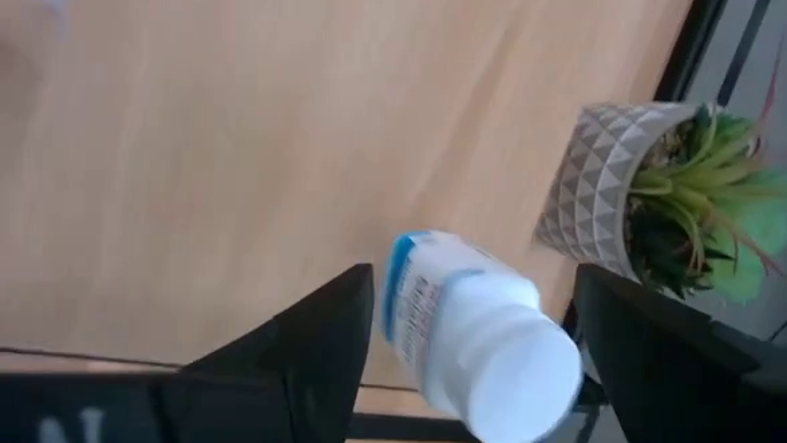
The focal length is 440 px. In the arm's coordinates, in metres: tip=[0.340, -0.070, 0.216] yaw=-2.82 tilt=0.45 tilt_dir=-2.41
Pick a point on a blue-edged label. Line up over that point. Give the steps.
Blue-edged label: at (418, 293)
Going straight down, the gripper lands at: (374, 229)
Gap right in the picture ~ 0.002 m
Gap up in the picture ~ -0.014 m
Picture right, in the arm's axes = (cos(yaw), sin(yaw)) = (cos(-2.82), sin(-2.82)) = (-0.949, -0.316)
Picture up, in the arm's axes = (-sin(yaw), cos(yaw)) = (0.316, -0.949)
Move = gap right * picture right + gap up * picture up = 0.002 * (-0.949, -0.316) + (-0.014) * (0.316, -0.949) = (-0.006, 0.013) m
Goal = tip + move = (0.340, -0.070) + (-0.006, 0.013) = (0.334, -0.057) m
Length of the move = sqrt((-0.006)**2 + 0.013**2) = 0.014 m
Lined up before moving (within 0.02 m)? 0.014 < 0.02, so yes
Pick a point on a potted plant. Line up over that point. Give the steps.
Potted plant: at (669, 190)
Going straight down, the gripper lands at: (374, 229)
Gap right in the picture ~ 0.179 m
Gap up in the picture ~ 0.007 m
Picture right, in the arm's axes = (cos(yaw), sin(yaw)) = (cos(-2.82), sin(-2.82)) = (-0.949, -0.316)
Picture up, in the arm's axes = (-sin(yaw), cos(yaw)) = (0.316, -0.949)
Move = gap right * picture right + gap up * picture up = 0.179 * (-0.949, -0.316) + 0.007 * (0.316, -0.949) = (-0.168, -0.063) m
Goal = tip + move = (0.340, -0.070) + (-0.168, -0.063) = (0.172, -0.133) m
Length of the move = sqrt((-0.168)**2 + (-0.063)**2) = 0.179 m
Lined up before moving (within 0.02 m)? 0.179 >= 0.02, so no
